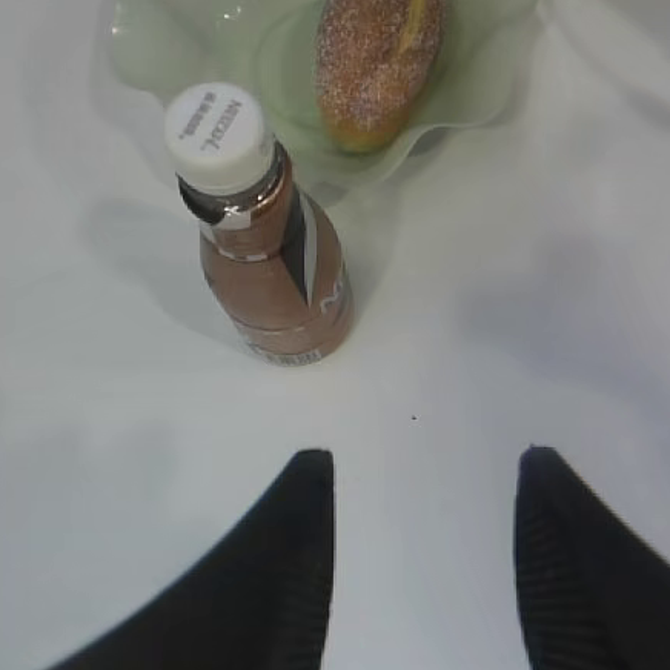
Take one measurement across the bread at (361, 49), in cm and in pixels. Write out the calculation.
Actual size ≈ 5.7 cm
Endpoints: (319, 35), (429, 72)
Size in pixels = √((429 − 319)² + (72 − 35)²) = 116 px
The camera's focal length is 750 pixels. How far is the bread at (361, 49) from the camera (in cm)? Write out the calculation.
Depth = focal length × actual size / size in pixels = 750 × 5.7 / 116 = 36.9 cm
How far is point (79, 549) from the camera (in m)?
0.341
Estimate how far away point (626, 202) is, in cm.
39.6
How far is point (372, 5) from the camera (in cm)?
36.9
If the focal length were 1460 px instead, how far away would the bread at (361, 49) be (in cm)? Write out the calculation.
Depth = focal length × actual size / size in pixels = 1460 × 5.7 / 116 = 71.7 cm
